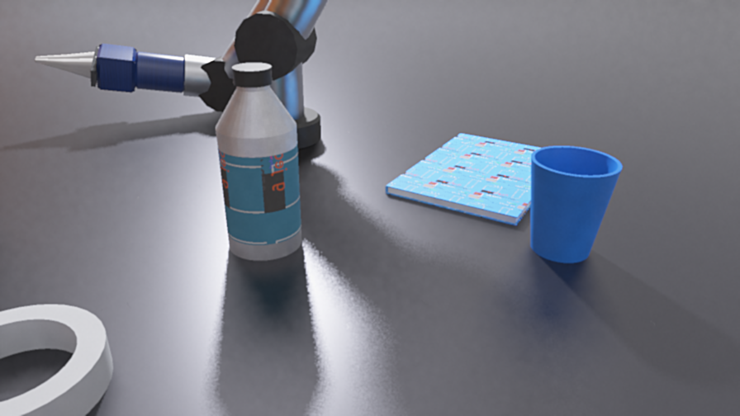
- What's the camera depth reading for the cup at x=569, y=200 (inches)?
- 17.5 inches
- The book at x=472, y=178: less than 10 inches from camera? Reply YES or NO.
- NO
- Taking the point at x=572, y=378 as the reference, how far behind it is the point at x=254, y=187 in depth (inches)?
- 3.7 inches
- Now find how far the book at x=472, y=178 is from the cup at x=569, y=200. (in inches)
- 7.2 inches
- Would the bottle at x=258, y=168 be farther from the viewpoint than the point at x=317, y=120? Reply YES or NO.
- NO
